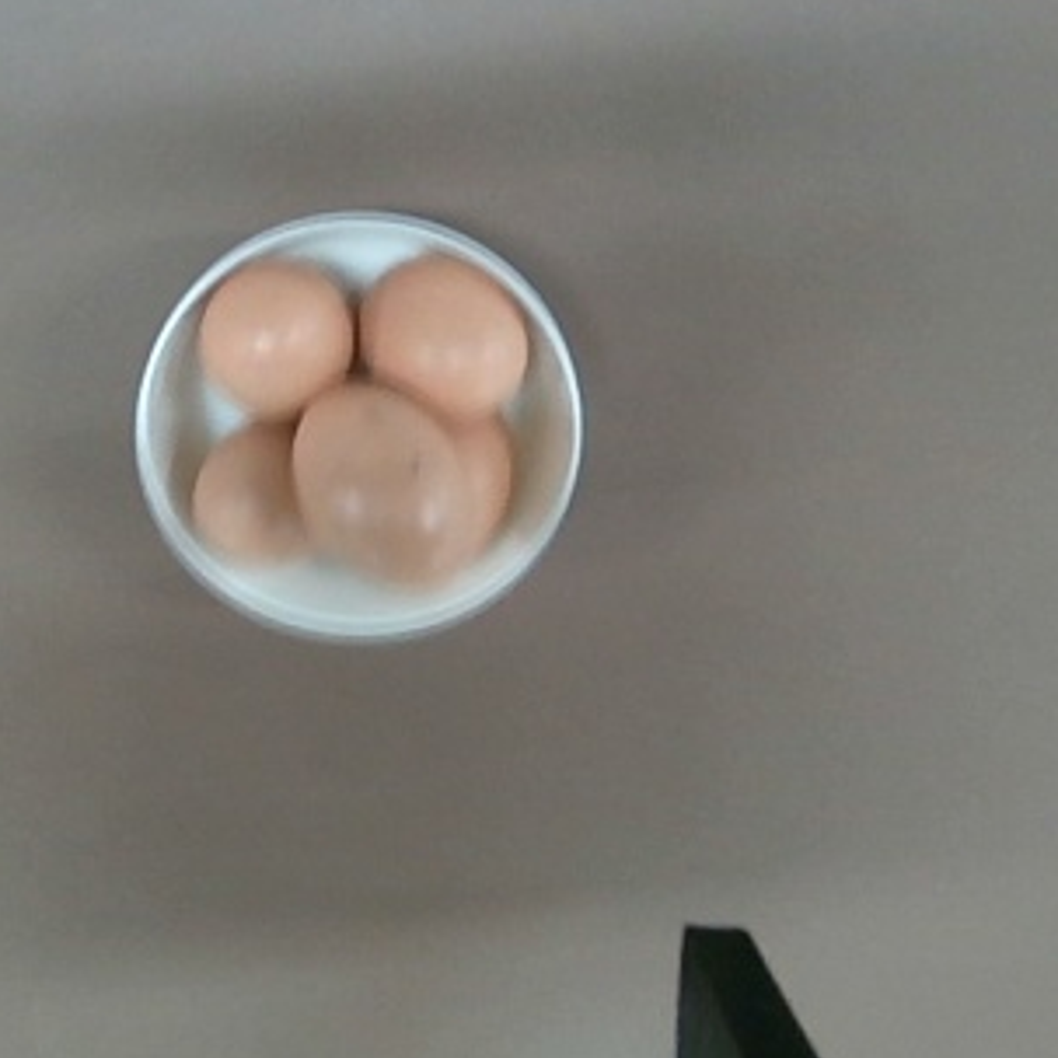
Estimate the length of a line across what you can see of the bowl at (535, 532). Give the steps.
Real size ≈ 12.1 cm
Edge pixels: (134, 427), (584, 427)
Size in the image = 584 − 134 = 450 px
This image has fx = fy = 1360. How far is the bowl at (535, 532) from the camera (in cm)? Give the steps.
Distance = focal length × real size ÷ size in the image = 1360 × 12.1 ÷ 450 = 36.6 cm
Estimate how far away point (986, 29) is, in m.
0.371
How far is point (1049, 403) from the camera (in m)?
0.411
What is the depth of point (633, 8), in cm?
36.7
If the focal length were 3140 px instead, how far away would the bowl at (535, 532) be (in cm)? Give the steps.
Distance = focal length × real size ÷ size in the image = 3140 × 12.1 ÷ 450 = 84.4 cm
